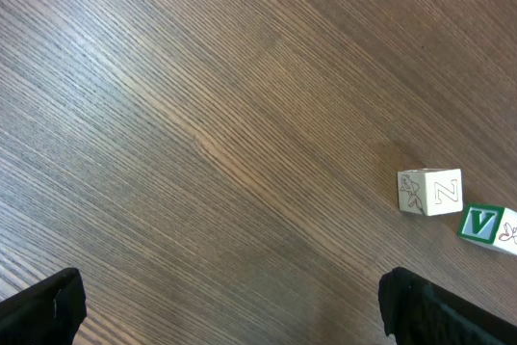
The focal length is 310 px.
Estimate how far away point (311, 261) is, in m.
0.228
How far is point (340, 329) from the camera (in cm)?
23.4
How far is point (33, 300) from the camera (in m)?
0.072
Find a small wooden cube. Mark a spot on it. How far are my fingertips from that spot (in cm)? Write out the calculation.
Where the fingertips would meet: at (235, 285), depth ≈ 9.5 cm
Small wooden cube: at (427, 186), depth ≈ 21.1 cm
Forward = object depth - fingertip depth = 21.1 - 9.5 = 11.6 cm
Right of the fingertips ≈ 13.0 cm
Down from the fingertips ≈ -2.5 cm
Total distance = sqrt(forward^2 + right^2 + down^2) = sqrt(11.6^2 + 13.0^2 + (-2.5)^2) = 17.6 cm
